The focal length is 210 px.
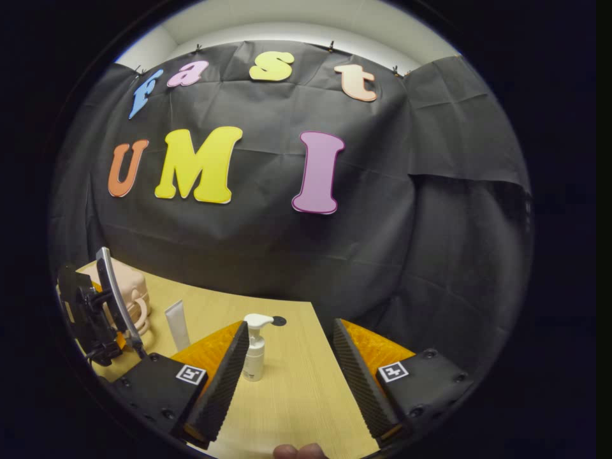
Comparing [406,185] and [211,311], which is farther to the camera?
[406,185]

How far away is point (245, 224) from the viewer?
2.337 feet

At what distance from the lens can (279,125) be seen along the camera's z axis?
0.685 metres

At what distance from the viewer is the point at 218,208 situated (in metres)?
0.696

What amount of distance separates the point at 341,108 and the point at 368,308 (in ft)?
3.215

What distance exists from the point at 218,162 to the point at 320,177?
0.369m

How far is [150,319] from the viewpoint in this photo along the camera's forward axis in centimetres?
44.1

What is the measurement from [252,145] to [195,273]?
1.920ft

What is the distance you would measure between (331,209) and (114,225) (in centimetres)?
89.5

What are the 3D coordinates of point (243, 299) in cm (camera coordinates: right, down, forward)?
(-23.4, 29.5, 72.3)

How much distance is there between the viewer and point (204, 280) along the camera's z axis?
727 millimetres

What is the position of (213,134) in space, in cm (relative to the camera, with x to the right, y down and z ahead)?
(-33.0, -41.2, 65.1)

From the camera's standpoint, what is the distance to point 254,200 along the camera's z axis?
706 millimetres

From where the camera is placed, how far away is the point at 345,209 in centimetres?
77.7

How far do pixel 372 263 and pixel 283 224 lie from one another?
407 millimetres

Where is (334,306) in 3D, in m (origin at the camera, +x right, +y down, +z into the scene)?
(0.127, 0.368, 0.829)

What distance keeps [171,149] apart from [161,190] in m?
0.191

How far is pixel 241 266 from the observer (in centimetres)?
73.9

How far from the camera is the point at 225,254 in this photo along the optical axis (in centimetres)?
72.3
